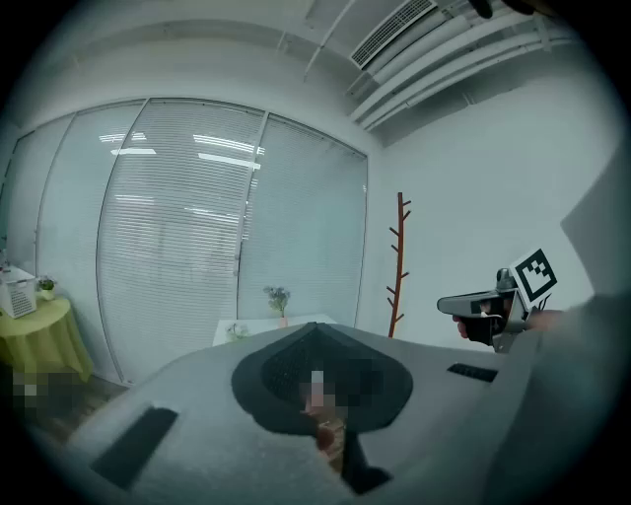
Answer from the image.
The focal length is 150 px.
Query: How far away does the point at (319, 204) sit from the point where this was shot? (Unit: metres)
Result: ~1.2 m
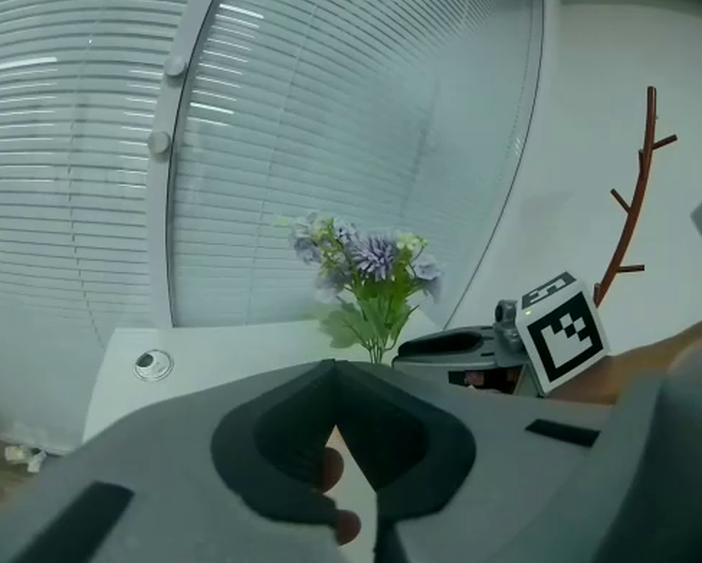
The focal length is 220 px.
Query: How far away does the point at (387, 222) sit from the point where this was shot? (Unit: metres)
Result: ~0.5 m
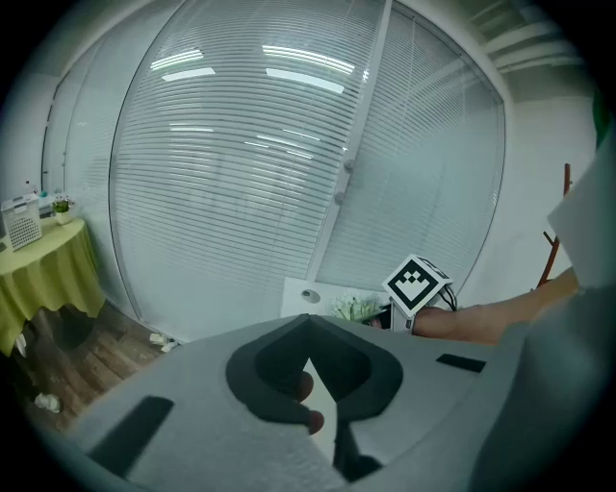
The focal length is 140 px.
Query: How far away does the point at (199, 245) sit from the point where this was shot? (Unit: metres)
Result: ~0.5 m
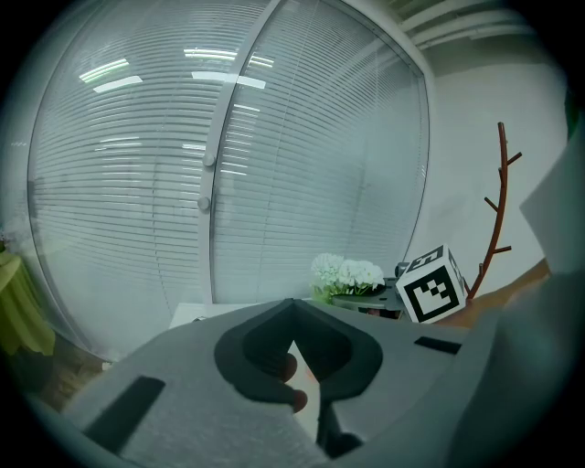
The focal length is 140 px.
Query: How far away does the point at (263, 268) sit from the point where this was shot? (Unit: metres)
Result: ~0.5 m
